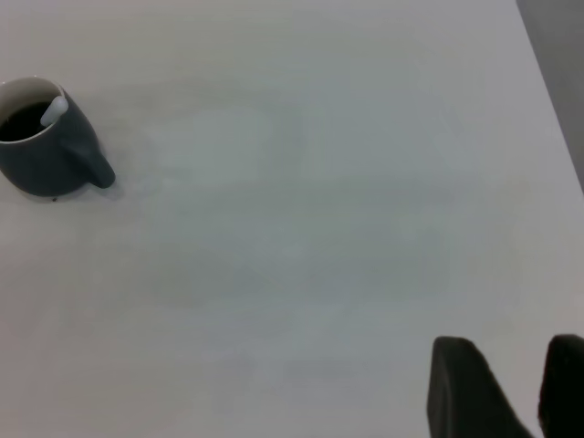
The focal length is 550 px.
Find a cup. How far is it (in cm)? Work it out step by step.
Position in the image: (45, 155)
Edge pixels: (40, 78), (61, 194)
Apparent size = sqrt((61 - 40)^2 + (194 - 78)^2) = 118 px
True size ≈ 11.1 cm
Depth = focal length * true size / apparent size = 550 * 11.1 / 118 = 51.7 cm
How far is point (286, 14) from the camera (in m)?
0.673
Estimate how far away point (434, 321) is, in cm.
48.7
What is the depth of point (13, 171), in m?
0.513
